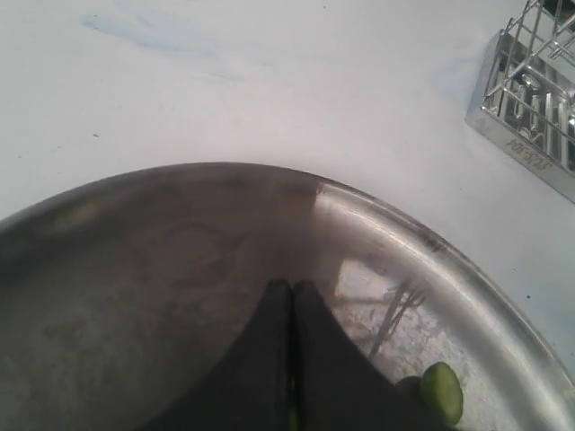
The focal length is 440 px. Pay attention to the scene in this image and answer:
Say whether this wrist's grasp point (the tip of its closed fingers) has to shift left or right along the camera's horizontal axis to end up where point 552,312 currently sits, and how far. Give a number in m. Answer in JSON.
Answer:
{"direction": "right", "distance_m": 0.130}

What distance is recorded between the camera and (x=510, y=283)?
0.223m

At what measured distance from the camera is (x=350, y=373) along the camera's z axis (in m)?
0.074

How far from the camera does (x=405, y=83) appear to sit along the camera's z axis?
0.292 metres

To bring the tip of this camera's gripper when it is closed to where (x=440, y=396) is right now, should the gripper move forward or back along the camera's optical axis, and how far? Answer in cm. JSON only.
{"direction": "forward", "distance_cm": 4.1}

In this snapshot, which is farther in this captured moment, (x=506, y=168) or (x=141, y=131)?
(x=506, y=168)

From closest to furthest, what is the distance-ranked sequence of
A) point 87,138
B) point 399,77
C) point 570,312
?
point 87,138, point 570,312, point 399,77

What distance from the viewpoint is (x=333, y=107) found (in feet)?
0.810

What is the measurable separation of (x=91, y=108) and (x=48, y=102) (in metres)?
0.016

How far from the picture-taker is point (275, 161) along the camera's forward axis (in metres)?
0.208

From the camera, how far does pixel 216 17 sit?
247mm

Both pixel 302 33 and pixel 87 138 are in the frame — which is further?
pixel 302 33

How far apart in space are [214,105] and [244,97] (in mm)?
19

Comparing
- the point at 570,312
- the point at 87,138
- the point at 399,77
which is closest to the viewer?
the point at 87,138

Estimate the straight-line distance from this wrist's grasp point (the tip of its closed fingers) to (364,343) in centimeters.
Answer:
5.9

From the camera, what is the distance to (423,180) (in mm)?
242

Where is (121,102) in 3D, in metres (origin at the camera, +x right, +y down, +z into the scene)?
(-0.071, -0.040, 0.192)

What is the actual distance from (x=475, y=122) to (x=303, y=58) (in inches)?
4.90

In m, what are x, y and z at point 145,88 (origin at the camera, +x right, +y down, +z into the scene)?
(-0.064, -0.049, 0.202)

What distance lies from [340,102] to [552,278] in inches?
5.81

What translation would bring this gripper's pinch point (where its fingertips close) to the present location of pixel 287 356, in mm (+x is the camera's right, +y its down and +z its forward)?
(-1, -1, -34)

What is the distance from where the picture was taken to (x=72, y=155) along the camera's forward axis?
6.63 inches

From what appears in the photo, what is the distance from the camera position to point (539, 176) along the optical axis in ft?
0.964

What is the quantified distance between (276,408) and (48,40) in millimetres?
191

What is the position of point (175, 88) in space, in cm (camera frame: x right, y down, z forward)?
(-5.2, -5.1, 21.0)

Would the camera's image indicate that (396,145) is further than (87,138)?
Yes

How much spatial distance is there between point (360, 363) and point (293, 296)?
29mm
